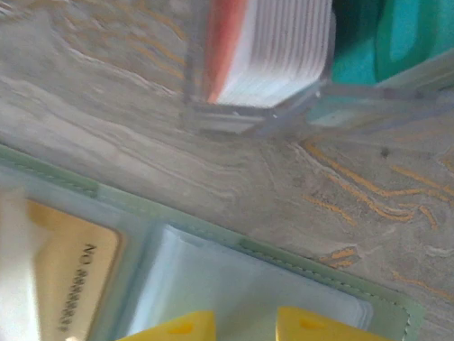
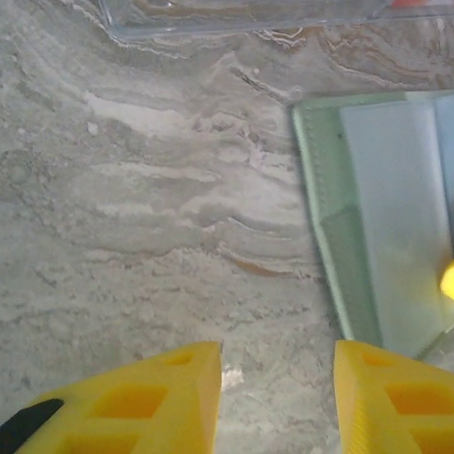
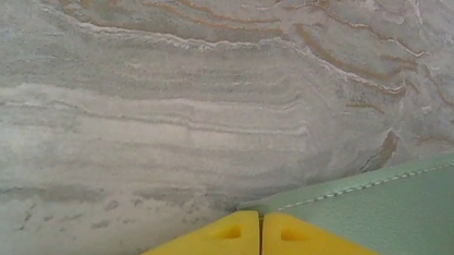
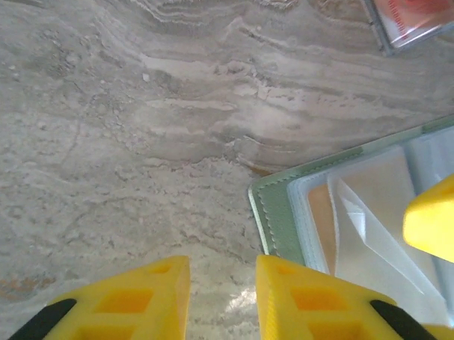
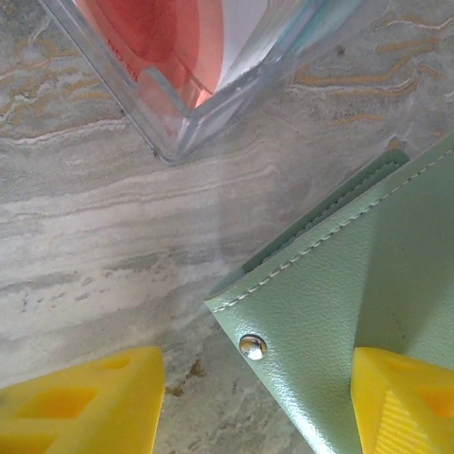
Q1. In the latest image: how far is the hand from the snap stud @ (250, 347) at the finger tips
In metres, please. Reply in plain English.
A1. Looks like 0.008 m.

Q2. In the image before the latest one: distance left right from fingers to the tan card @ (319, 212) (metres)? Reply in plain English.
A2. 0.042 m to the right, roughly.

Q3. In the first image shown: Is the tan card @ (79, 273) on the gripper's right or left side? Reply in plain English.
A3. That's left.

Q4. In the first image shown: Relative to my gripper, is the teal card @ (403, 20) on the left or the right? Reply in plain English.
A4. For the teal card @ (403, 20), it's right.

